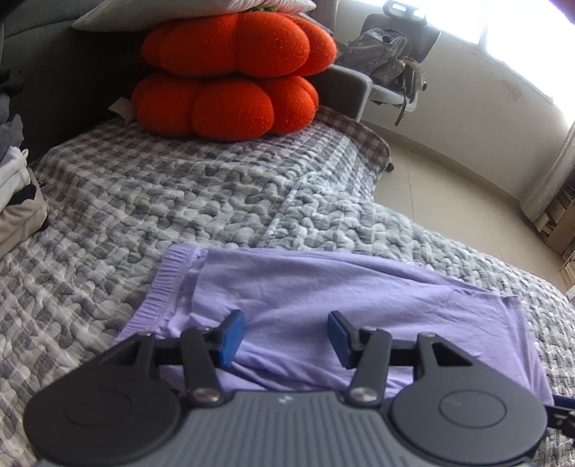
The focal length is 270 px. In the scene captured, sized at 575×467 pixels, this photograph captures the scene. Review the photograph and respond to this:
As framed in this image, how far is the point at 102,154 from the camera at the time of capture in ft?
1.07

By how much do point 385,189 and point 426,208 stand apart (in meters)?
0.24

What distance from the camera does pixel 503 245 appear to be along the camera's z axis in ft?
3.91

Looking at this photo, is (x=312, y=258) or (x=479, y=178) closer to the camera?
(x=312, y=258)

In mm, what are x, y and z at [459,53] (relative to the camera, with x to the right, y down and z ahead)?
(1276, -1462, 1233)

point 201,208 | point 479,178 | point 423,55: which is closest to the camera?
point 201,208

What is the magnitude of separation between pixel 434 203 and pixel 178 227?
1427 mm

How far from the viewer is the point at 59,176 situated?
267 millimetres

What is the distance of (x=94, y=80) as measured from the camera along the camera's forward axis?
34.5cm

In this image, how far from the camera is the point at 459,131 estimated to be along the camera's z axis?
160.7 cm

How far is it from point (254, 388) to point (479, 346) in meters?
0.19

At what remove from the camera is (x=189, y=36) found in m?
0.29

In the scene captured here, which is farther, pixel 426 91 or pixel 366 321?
pixel 426 91

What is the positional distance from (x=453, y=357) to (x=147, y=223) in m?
0.27

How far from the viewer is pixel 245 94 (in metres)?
0.36

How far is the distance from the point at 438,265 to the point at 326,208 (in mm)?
138

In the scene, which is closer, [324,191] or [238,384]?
[238,384]

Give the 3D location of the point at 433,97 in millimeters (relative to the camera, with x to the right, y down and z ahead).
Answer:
(1117, -1173, 1540)

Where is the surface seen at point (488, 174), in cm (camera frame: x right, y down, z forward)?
(168.6, -65.7, 168.2)

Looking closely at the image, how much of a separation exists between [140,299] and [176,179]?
0.17m

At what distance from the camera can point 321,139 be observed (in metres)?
0.49

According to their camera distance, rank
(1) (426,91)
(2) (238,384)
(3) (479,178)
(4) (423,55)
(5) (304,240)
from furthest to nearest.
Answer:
(3) (479,178) > (1) (426,91) > (4) (423,55) > (5) (304,240) > (2) (238,384)

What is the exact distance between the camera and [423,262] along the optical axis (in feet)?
0.83
